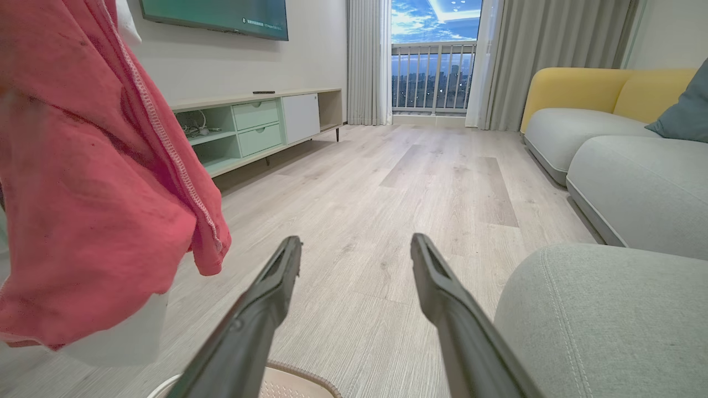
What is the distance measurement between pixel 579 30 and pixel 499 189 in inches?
95.57

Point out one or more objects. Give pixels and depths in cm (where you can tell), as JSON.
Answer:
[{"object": "seat", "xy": [608, 309], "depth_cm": 29.9}, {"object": "low TV cabinet", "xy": [254, 126], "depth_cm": 162.0}, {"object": "hanging garment", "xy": [83, 194]}]

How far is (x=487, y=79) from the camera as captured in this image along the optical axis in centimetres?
308.3

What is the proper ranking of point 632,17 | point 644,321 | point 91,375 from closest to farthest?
1. point 644,321
2. point 91,375
3. point 632,17

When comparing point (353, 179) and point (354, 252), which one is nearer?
point (354, 252)

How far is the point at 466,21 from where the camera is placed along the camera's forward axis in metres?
3.080

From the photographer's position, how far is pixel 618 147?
104.9 centimetres

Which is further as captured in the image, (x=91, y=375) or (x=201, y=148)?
(x=201, y=148)

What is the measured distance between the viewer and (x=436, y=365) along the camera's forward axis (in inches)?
24.16

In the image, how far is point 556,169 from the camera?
4.926 feet

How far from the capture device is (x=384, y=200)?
143.8cm

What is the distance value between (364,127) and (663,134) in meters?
2.650

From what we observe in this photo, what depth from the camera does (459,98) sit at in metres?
3.422

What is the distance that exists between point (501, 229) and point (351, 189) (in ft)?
2.582

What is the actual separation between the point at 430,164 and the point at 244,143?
1252 mm

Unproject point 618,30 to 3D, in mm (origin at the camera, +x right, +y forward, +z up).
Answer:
(2539, 2490, 1623)

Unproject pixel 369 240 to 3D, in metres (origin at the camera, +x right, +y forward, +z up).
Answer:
(0.065, 1.097, -0.165)

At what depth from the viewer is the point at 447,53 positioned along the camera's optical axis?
327.5 centimetres
